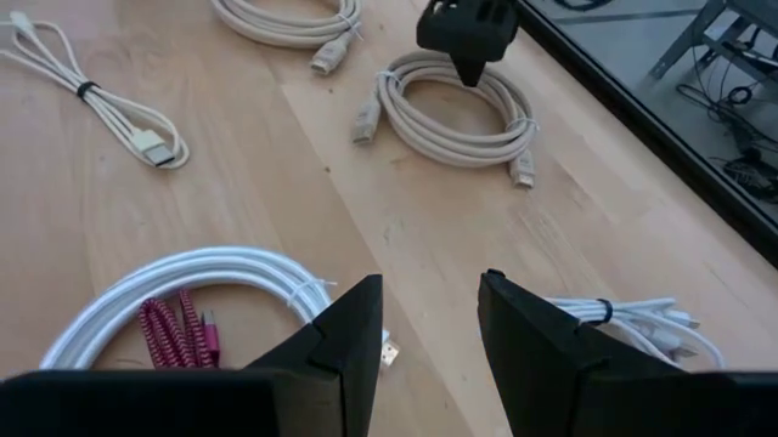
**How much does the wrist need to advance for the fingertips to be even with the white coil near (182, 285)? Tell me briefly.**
The white coil near (182, 285): 7.4 cm.

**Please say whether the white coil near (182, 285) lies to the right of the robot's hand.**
no

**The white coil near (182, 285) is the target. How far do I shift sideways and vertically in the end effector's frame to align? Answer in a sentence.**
Shift 11.4 cm to the left and 4.2 cm down.

